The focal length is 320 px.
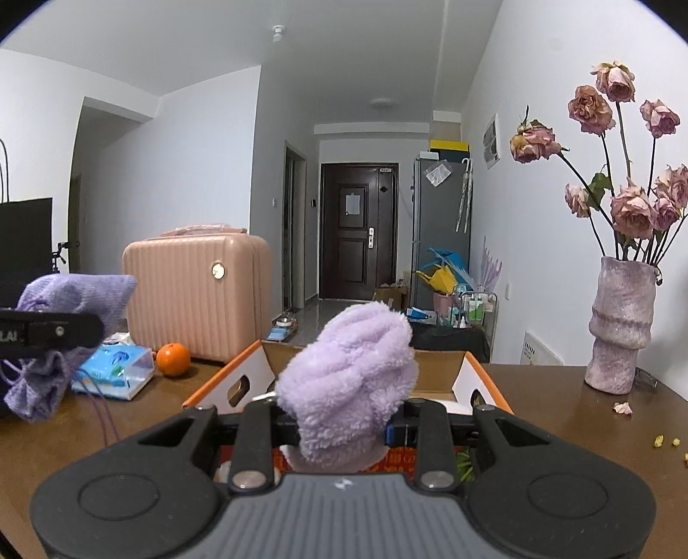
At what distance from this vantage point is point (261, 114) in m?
2.562

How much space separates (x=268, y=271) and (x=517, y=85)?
1715 mm

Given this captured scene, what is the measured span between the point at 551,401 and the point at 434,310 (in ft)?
8.128

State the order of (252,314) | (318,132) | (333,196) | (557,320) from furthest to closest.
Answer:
(333,196)
(318,132)
(557,320)
(252,314)

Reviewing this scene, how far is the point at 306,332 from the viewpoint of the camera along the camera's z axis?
3357mm

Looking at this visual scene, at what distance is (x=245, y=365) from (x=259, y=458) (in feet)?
1.245

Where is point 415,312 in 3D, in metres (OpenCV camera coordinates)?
(0.646, 0.020, 2.909)

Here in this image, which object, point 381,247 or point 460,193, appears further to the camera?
point 381,247

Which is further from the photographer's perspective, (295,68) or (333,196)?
(333,196)

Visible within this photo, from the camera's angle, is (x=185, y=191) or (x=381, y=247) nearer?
(x=185, y=191)

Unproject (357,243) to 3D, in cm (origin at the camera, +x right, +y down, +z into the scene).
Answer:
(19.0, -100.7, 475.0)

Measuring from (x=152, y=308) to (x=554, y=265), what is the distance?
4.491ft

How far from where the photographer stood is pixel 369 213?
4625mm

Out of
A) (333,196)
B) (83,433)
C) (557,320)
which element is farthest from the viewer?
(333,196)

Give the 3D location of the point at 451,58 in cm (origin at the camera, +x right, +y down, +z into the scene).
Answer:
(89.6, -211.7, 195.1)

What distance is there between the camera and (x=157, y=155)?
2.683m

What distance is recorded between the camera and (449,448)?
69 mm

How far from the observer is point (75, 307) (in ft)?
0.439

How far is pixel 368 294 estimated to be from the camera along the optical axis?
488.8cm

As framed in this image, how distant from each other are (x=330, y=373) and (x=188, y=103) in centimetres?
361.8

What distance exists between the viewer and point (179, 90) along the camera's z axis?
2495 millimetres

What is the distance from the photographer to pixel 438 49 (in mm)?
1941

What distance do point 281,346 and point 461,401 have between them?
0.282m
